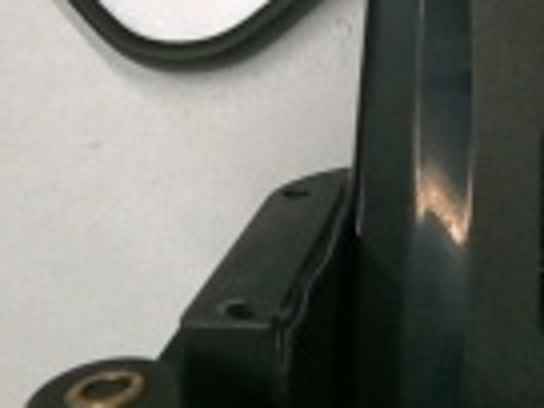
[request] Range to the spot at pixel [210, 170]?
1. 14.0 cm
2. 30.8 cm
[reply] 1. 14.0 cm
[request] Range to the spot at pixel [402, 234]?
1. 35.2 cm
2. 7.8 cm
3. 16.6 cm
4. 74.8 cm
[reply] 2. 7.8 cm
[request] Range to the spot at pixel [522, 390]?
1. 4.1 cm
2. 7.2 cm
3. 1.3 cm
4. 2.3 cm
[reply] 2. 7.2 cm
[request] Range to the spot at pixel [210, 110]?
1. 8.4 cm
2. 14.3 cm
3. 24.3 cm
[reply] 2. 14.3 cm
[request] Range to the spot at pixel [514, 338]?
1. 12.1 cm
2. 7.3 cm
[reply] 2. 7.3 cm
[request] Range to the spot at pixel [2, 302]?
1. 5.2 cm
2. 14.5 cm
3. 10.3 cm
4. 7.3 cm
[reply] 2. 14.5 cm
